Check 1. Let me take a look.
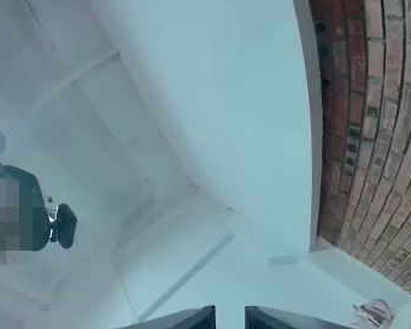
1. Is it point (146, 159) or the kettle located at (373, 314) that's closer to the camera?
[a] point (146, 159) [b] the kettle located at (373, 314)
b
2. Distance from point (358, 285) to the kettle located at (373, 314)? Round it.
1 ft
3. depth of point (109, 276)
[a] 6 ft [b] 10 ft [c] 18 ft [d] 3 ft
a
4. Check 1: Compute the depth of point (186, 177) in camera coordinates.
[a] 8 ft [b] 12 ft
a
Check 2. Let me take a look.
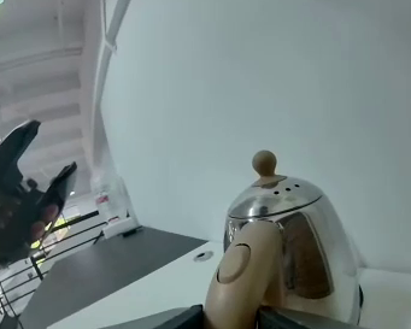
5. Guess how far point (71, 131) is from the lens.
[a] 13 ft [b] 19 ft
a
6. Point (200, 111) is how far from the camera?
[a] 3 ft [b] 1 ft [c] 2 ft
c
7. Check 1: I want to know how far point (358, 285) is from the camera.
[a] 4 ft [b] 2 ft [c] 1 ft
b
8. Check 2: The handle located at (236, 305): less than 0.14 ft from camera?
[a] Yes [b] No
b
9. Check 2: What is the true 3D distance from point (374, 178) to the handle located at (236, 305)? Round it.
1 ft
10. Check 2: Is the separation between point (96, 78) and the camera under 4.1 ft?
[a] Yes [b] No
b
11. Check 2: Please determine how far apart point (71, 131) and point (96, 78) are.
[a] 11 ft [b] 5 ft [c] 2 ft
a
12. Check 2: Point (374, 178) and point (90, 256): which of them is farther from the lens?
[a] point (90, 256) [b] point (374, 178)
a
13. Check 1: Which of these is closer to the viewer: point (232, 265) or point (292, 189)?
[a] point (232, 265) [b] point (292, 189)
b
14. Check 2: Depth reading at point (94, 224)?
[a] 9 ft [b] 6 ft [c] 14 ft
a
